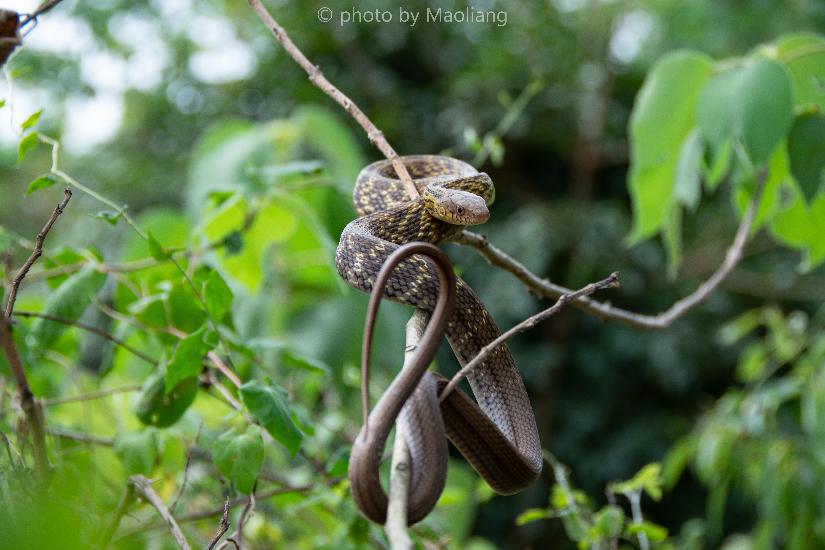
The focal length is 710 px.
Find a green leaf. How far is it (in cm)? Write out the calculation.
Position in the image: (661, 136)
Edge pixels: (633, 245), (682, 50)
Apparent size = √((682 - 633)² + (245 - 50)²) = 201 px
Real size ≈ 12.5 cm
Distance from the camera = focal length · real size / apparent size = 710 · 12.5 / 201 = 44.2 cm
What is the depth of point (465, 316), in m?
0.23
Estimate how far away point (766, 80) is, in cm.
35.2
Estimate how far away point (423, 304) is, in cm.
22.1
